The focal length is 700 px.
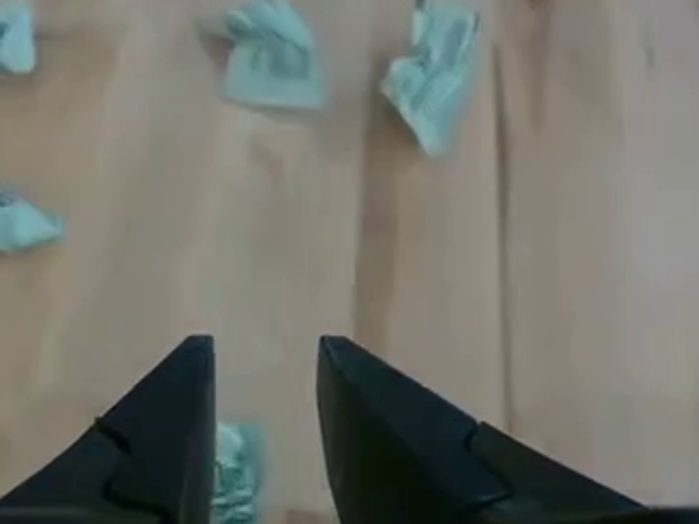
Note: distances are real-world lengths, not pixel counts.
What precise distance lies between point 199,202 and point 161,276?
0.028 metres

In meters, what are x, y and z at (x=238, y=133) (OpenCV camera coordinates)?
(-0.037, -0.042, 0.226)

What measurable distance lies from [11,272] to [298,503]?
10.4 cm

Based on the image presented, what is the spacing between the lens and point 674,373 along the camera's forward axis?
21.8 cm

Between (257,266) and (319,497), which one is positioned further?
(257,266)

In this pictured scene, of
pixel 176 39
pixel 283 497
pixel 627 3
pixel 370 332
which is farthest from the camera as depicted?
pixel 627 3

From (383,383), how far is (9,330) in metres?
0.137

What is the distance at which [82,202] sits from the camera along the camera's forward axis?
0.205 m

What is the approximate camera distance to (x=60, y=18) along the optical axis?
0.233 meters

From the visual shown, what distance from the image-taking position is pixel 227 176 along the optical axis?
0.716ft

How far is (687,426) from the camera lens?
0.211 metres

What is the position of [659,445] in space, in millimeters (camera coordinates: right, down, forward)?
(82, 50, 207)

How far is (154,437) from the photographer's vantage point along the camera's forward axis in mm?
70

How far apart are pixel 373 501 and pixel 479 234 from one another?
0.497ft

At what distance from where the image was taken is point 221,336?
19.6 cm

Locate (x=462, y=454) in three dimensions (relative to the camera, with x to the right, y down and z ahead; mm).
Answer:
(11, 19, 72)

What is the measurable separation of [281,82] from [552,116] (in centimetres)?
9.3

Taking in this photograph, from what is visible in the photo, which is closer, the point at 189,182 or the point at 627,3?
the point at 189,182

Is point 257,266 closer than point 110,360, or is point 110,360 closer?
point 110,360

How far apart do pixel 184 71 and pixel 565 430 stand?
161mm

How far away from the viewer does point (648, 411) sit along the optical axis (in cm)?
21.1

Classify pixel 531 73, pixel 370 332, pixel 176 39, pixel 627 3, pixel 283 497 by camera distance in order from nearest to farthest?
pixel 283 497 → pixel 370 332 → pixel 176 39 → pixel 531 73 → pixel 627 3

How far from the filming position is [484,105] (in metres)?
0.248
